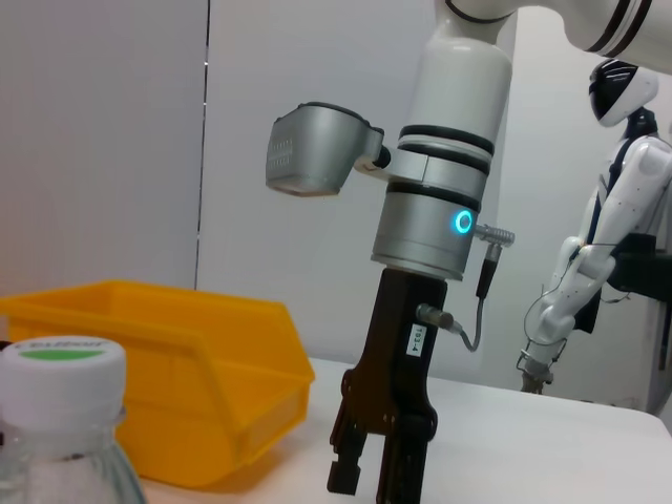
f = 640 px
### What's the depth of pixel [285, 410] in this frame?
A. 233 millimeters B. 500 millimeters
B. 500 millimeters

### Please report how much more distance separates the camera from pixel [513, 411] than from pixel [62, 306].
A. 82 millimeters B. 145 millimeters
B. 145 millimeters

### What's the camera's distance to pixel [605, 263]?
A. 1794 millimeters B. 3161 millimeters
A. 1794 millimeters

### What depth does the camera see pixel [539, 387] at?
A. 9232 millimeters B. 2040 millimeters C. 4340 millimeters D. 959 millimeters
B. 2040 millimeters

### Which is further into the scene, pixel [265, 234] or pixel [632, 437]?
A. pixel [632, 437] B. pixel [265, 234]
B. pixel [265, 234]

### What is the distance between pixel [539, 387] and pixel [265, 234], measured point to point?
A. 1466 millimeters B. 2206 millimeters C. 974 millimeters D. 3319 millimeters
A. 1466 millimeters

